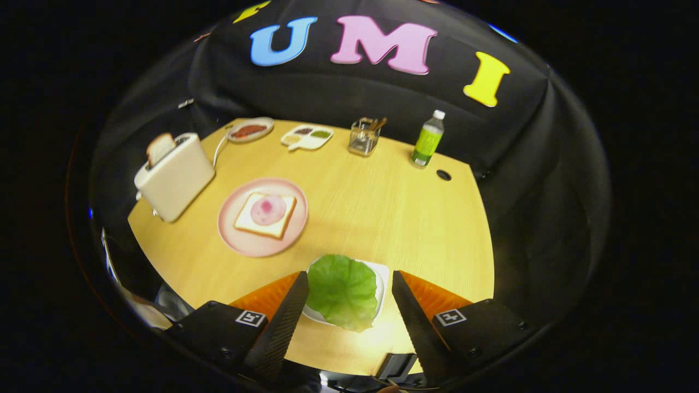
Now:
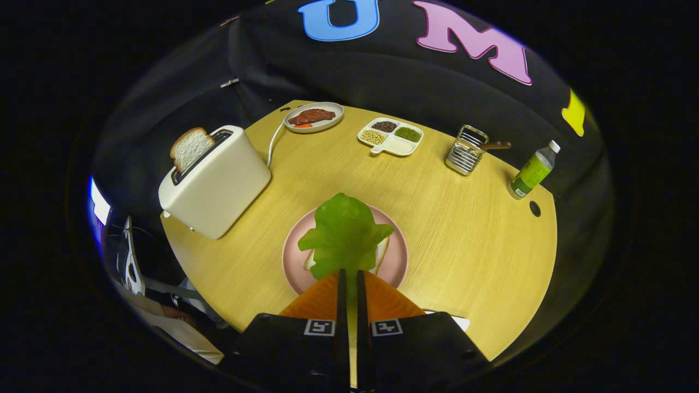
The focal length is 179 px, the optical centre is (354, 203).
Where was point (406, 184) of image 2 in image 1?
[313, 168]
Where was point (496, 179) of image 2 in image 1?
[397, 156]
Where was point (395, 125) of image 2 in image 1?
[311, 129]
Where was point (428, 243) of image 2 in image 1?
[330, 204]
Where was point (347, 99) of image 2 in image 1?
[277, 114]
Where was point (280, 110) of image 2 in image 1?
[224, 128]
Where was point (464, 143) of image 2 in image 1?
[362, 132]
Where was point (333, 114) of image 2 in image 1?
[265, 127]
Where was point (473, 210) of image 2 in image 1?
[372, 180]
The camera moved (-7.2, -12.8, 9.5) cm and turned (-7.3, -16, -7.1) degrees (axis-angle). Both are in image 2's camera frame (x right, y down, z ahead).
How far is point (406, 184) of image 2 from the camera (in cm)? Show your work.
In image 1: (313, 168)
Lens distortion: too large to triangulate
Estimated depth ≈ 36.7 cm
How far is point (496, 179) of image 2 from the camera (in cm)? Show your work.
In image 1: (397, 156)
Lens distortion: too large to triangulate
Estimated depth ≈ 36.0 cm
